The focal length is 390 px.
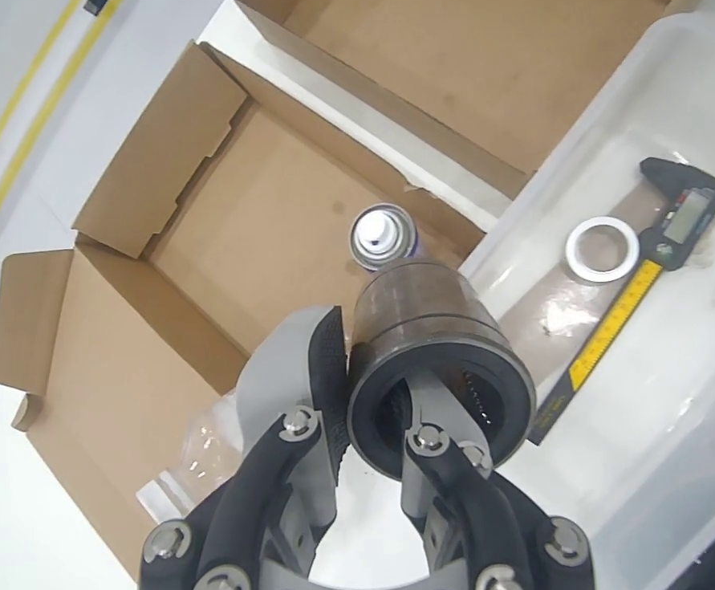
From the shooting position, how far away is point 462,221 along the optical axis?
0.903 ft

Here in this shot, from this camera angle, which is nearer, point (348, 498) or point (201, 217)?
point (348, 498)

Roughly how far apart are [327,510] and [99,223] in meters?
0.387

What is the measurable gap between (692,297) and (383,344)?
0.934 ft

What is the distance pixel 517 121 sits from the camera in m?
0.327

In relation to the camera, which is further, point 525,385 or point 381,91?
point 381,91

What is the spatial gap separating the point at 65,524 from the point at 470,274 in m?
0.534

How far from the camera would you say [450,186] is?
0.338 meters

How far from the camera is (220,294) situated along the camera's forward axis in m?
0.388

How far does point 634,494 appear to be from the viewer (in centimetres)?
26.0

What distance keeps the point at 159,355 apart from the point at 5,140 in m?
2.328

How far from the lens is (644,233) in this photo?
0.274m

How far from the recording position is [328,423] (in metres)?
0.104

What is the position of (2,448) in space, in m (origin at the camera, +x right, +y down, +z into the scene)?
(-0.460, 0.194, 0.457)

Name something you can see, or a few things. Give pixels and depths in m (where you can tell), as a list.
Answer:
- blue-and-white spray can (381,230): 0.230 m
- white ring (602,251)
- black-and-yellow digital caliper (627,307): 0.274 m
- dark grey metal cylindrical sleeve (432,349): 0.109 m

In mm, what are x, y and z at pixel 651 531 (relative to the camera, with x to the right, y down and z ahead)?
(186, 147, 214)

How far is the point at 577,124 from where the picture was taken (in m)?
0.223

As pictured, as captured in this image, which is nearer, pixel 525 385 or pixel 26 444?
pixel 525 385
